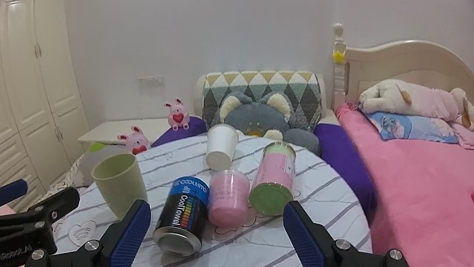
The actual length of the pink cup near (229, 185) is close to 8.7 centimetres.
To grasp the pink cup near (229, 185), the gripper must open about 5.4 centimetres.
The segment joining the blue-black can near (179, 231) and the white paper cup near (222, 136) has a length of 25.5 centimetres.
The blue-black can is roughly 6.1 centimetres across.
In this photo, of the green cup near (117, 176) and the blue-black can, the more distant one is the green cup.
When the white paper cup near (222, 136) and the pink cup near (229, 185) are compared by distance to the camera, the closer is the pink cup.
